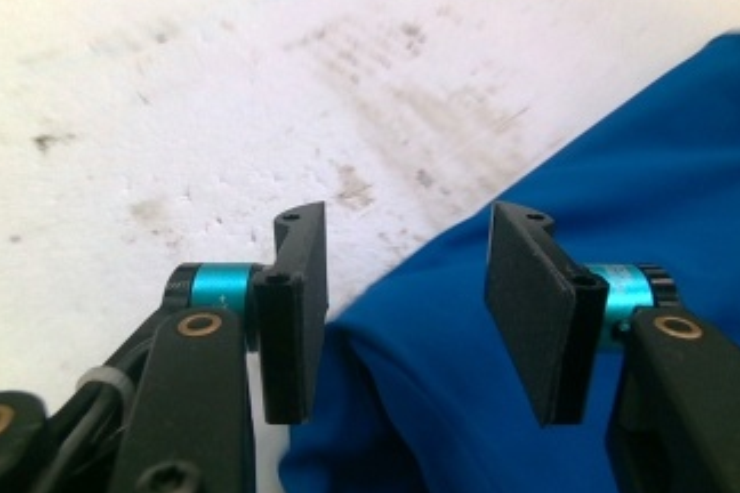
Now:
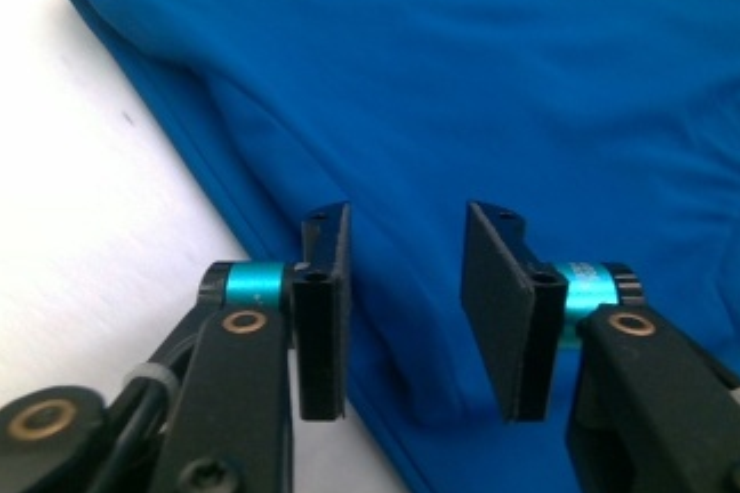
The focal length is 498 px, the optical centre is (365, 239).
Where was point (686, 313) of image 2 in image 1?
hidden
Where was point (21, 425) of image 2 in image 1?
on the gripper
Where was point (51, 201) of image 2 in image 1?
out of view
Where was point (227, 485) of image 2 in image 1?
on the gripper
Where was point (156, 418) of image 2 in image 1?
on the gripper
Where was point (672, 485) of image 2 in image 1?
on the gripper
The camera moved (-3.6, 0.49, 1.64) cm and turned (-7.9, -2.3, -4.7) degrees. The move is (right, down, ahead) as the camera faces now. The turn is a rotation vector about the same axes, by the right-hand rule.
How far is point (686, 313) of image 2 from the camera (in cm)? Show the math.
Same point in image 1: hidden, so can't triangulate
Depth ≈ 15.6 cm
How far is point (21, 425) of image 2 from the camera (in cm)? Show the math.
Same point in image 1: it moves with the camera, so can't triangulate
Depth ≈ 5.5 cm
